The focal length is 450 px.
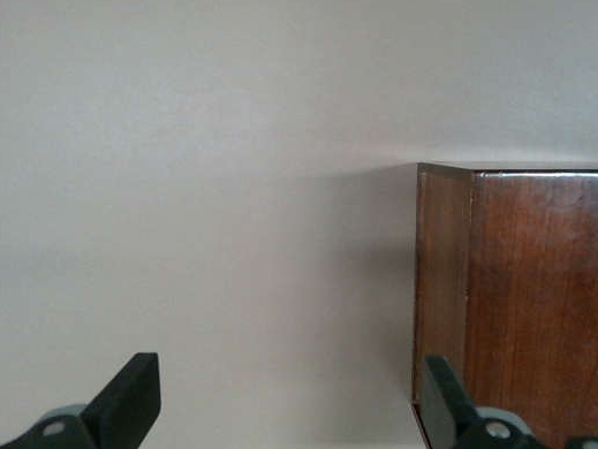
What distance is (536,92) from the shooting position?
56.5 cm

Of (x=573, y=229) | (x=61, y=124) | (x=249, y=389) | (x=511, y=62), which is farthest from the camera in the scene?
(x=249, y=389)

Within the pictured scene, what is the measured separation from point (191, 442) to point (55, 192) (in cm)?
40.5

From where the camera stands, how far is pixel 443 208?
46.8 centimetres

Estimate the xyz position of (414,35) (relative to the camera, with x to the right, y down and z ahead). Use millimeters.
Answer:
(149, -245, 561)

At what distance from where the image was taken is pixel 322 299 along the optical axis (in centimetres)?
62.3

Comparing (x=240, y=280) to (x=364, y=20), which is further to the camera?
(x=240, y=280)

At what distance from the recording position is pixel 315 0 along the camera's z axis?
0.56 meters

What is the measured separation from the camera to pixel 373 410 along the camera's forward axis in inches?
25.44

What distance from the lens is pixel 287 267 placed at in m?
0.62

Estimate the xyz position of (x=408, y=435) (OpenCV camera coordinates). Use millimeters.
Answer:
(160, 308, 650)

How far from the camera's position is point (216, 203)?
60.8 centimetres

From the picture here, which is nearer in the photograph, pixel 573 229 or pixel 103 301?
pixel 573 229

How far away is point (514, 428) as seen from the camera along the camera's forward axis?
10.4cm

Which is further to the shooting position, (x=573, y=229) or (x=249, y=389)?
(x=249, y=389)

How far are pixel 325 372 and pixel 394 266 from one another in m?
0.18

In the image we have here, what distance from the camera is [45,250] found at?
2.064ft

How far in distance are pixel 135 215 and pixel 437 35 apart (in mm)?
467

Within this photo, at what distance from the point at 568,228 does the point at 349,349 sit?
34.8cm

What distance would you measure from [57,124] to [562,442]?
0.69 m

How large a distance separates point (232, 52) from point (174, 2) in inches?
3.77

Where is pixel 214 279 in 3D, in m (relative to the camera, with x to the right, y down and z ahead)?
(-0.115, 0.075, 0.625)

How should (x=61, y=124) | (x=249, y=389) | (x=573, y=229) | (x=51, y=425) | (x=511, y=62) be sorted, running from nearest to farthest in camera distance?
(x=51, y=425) → (x=573, y=229) → (x=511, y=62) → (x=61, y=124) → (x=249, y=389)
